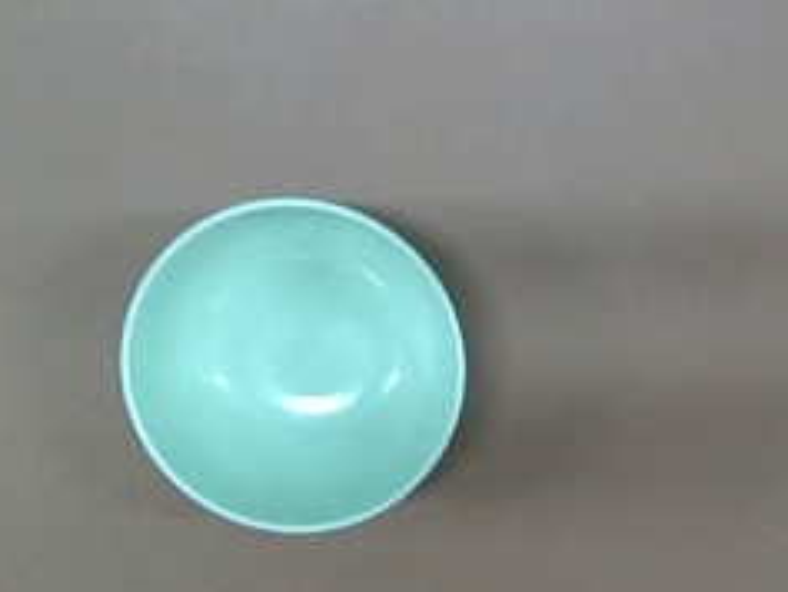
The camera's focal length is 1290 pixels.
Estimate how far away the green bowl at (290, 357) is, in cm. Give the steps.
Real span ~ 13.4 cm
Edges: (124, 365), (463, 365)
Span in pixels = 463 - 124 = 339 px
Depth = focal length * real span / span in pixels = 1290 * 13.4 / 339 = 51.0 cm
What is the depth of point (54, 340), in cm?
55.3
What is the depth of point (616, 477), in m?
0.562
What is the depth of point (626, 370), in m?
0.554
